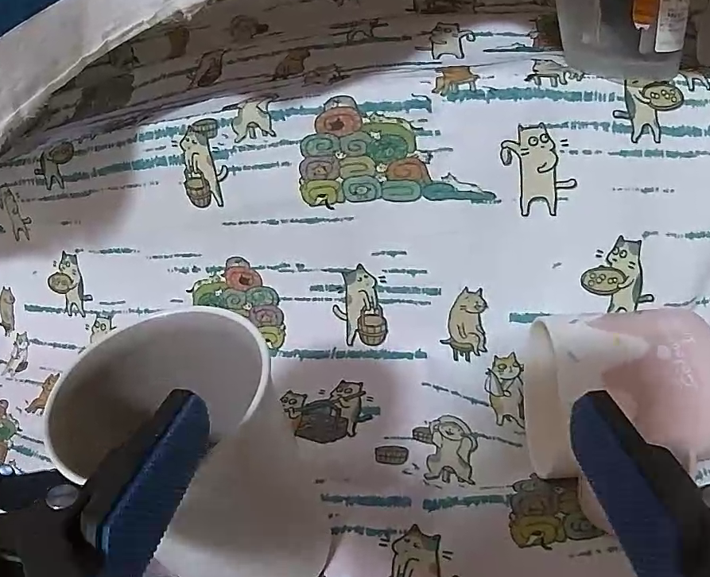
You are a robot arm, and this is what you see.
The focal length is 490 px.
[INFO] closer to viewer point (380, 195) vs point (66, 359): point (380, 195)
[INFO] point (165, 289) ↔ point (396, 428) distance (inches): 7.5
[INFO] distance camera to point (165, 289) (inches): 13.0
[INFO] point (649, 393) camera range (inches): 7.1
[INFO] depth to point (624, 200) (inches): 9.3
